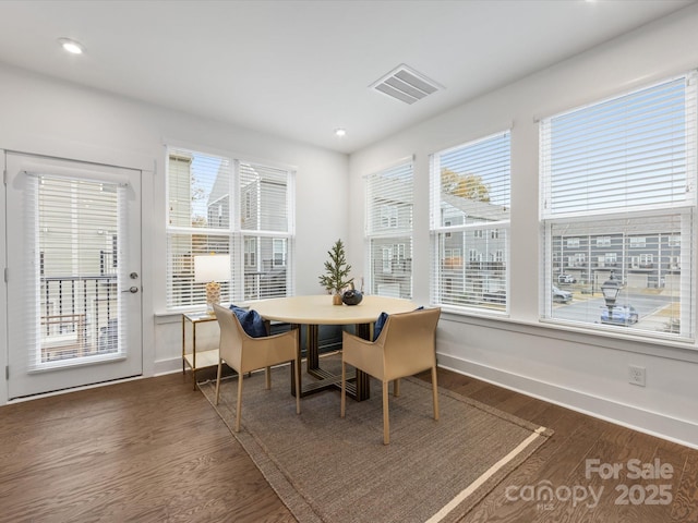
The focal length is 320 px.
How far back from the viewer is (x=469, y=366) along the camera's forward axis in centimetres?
321

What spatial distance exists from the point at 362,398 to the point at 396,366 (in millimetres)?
713

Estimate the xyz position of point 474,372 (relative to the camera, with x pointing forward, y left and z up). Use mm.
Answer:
(3160, -1258, -1106)

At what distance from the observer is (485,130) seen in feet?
10.00

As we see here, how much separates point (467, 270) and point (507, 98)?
1.66 meters

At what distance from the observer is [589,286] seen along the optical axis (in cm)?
247

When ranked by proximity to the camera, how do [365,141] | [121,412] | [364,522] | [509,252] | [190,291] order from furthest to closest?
[365,141] → [190,291] → [509,252] → [121,412] → [364,522]

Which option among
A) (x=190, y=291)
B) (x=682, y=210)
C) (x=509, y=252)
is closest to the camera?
(x=682, y=210)

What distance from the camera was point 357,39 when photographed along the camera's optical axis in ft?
7.55

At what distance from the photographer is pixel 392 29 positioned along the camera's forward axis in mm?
2207

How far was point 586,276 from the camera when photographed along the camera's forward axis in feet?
8.17

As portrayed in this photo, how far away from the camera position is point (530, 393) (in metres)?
2.74

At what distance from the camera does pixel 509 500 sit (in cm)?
158

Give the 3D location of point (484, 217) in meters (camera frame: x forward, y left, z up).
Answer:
(3.15, -1.35, 0.44)

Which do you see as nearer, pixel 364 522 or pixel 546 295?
pixel 364 522

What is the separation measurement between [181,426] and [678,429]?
11.0 feet

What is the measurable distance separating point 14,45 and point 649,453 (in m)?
5.15

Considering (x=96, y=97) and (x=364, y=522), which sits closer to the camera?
(x=364, y=522)

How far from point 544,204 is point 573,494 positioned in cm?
206

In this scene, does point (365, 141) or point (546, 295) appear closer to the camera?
point (546, 295)

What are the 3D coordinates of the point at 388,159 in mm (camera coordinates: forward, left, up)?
(4082, -514, 1316)

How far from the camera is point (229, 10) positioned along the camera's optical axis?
2035mm

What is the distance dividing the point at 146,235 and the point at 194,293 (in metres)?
0.77
